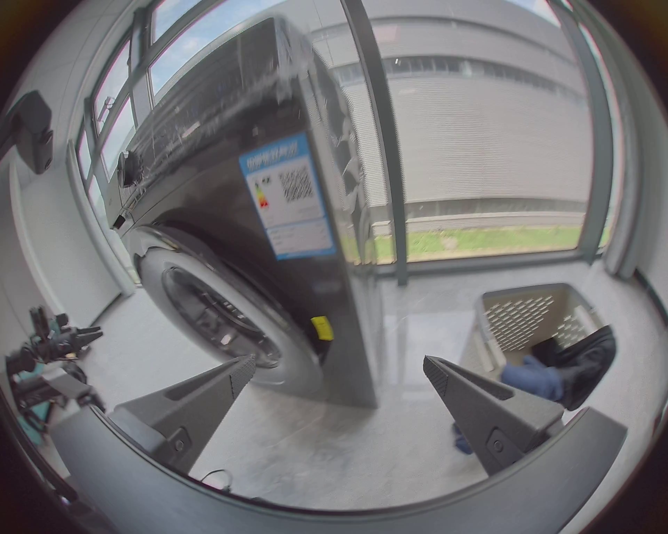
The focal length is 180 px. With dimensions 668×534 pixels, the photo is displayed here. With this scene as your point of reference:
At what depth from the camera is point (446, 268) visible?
0.931m

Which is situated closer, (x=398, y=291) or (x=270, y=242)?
(x=270, y=242)

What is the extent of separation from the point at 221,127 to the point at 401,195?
71.5 centimetres

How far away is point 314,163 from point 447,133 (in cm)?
89.6

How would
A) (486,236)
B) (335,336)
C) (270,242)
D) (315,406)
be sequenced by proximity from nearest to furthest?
(270,242)
(335,336)
(315,406)
(486,236)

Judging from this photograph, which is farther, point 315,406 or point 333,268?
point 315,406

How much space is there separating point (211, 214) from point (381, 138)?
0.686 m

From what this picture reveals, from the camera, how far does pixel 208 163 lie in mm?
138

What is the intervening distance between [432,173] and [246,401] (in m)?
1.313

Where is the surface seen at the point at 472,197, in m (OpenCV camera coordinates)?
(0.710, -0.356, 0.757)

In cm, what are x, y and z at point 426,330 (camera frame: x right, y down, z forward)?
(38.8, 27.2, 69.8)

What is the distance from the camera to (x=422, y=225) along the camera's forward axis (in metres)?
0.910

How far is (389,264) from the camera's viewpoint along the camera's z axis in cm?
106.8

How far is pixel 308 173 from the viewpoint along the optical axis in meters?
0.133

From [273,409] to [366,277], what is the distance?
652mm

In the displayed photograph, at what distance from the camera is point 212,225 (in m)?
0.184

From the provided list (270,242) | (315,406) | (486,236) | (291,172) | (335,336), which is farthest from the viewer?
(486,236)

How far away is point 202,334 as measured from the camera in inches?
16.51

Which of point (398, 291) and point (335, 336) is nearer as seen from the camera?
point (335, 336)

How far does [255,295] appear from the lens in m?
0.181

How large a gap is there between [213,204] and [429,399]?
2.417ft

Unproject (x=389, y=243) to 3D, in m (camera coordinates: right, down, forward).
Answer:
(0.309, -0.133, 0.988)

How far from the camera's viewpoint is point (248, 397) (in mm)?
604
